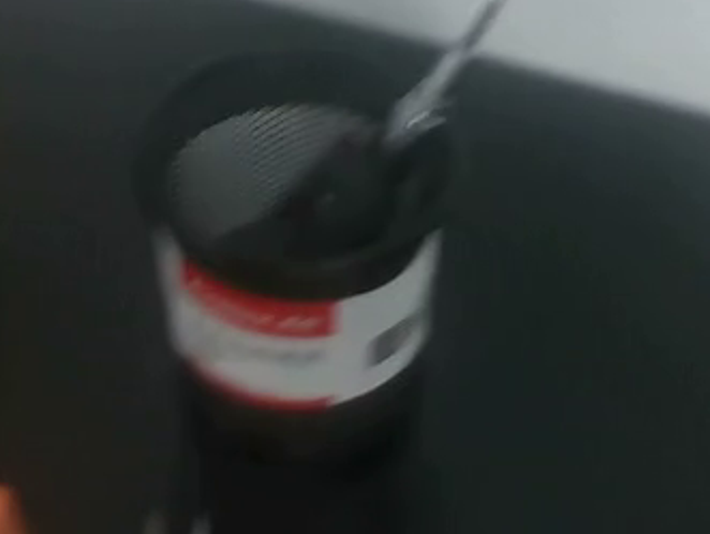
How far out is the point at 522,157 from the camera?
507 mm

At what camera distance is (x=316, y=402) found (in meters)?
0.384

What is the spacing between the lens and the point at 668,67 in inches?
20.55

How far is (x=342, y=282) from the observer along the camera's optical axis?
0.342 meters

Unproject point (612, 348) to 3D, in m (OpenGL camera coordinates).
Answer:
(0.089, -0.028, -0.443)

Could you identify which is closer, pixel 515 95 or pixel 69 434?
pixel 69 434

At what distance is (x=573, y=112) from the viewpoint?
526mm

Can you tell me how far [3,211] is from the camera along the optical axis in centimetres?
47.6

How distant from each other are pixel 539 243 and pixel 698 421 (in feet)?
0.300

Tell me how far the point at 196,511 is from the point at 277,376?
5.4 cm

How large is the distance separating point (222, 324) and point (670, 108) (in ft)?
0.823

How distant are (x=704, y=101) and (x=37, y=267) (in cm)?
27.3

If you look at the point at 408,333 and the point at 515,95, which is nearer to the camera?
the point at 408,333

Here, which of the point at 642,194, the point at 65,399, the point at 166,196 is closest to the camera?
the point at 166,196

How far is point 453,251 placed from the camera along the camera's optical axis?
47.1cm

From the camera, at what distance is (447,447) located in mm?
413

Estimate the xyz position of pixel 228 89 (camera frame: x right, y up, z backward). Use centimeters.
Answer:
(-3.7, 5.3, -38.3)
